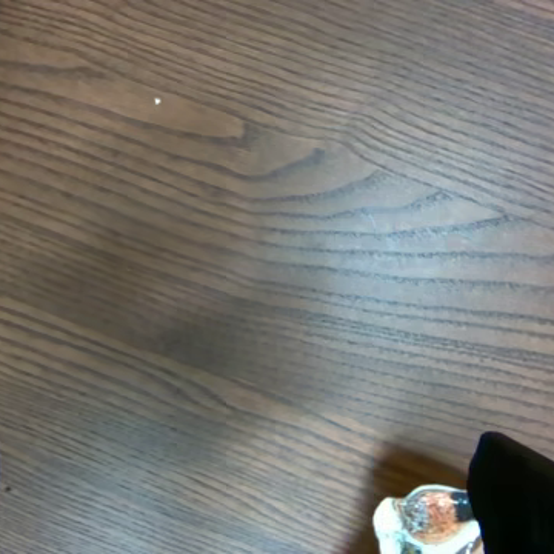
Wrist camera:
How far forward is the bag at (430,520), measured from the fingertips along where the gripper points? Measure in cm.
9.5 cm.
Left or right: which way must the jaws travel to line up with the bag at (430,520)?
Right, no doubt.
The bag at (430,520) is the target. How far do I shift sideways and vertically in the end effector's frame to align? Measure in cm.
You'd move 10.0 cm to the right and 14.1 cm down.
